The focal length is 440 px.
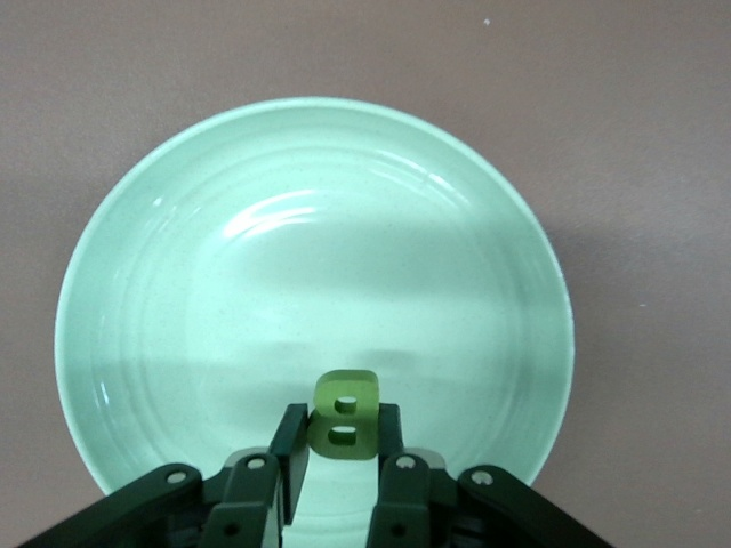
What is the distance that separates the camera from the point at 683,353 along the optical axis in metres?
0.205

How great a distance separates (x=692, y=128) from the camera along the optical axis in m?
0.190

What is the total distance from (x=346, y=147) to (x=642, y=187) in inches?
5.14

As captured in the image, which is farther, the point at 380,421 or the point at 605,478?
the point at 605,478

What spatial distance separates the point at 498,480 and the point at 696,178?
0.554 ft

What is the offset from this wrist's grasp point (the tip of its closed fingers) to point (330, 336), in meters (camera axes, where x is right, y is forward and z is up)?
(-0.006, 0.027, 0.037)

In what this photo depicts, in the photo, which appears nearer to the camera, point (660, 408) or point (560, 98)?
point (560, 98)

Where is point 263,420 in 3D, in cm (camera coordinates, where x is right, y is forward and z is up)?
(-4.7, 19.5, -6.3)

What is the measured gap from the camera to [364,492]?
7.90 inches

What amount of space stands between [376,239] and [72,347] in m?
0.125

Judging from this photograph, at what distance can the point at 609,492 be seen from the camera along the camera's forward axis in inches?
8.38

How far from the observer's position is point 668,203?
0.194 meters

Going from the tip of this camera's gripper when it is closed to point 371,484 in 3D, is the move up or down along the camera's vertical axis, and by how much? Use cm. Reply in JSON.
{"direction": "down", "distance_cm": 3.2}

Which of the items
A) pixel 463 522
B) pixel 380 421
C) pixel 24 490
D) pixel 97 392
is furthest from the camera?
pixel 24 490

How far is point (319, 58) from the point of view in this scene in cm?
17.9

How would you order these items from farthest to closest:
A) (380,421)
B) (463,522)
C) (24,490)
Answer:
(24,490) > (380,421) > (463,522)

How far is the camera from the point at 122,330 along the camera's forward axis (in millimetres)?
178

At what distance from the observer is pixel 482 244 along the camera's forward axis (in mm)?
183

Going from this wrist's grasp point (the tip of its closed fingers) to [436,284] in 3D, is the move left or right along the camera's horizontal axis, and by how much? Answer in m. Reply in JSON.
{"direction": "right", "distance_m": 0.039}

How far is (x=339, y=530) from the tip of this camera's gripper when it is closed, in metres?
0.060

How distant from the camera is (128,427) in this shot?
0.596 feet

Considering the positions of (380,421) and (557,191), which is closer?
(380,421)

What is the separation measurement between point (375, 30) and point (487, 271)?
0.357ft

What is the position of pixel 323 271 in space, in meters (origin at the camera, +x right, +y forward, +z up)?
(-0.019, 0.187, 0.003)

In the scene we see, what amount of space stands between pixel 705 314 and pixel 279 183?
20.0cm

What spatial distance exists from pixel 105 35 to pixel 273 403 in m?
0.165

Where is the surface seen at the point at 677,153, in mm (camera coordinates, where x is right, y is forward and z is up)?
(135, 191, 55)
